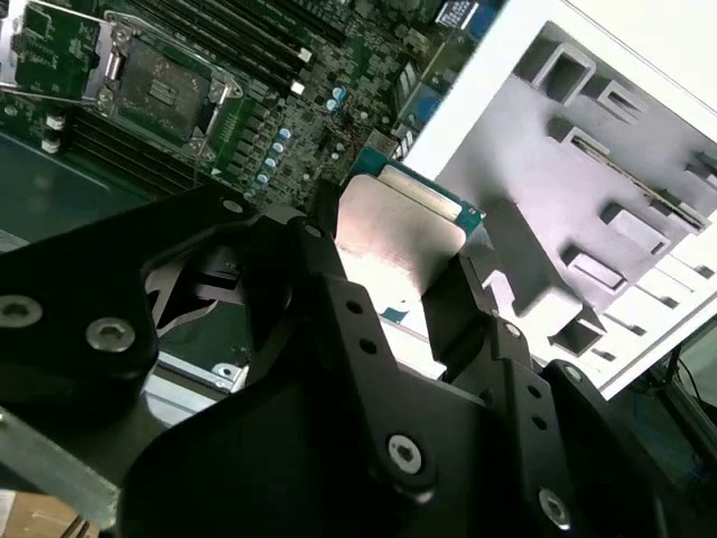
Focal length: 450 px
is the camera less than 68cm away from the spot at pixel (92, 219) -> yes
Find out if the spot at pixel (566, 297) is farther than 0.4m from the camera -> no
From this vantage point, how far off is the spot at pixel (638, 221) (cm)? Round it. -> roughly 36cm
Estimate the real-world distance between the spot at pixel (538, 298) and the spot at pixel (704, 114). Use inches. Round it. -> roughly 9in
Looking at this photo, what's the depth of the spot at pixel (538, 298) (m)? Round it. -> roughly 0.25m
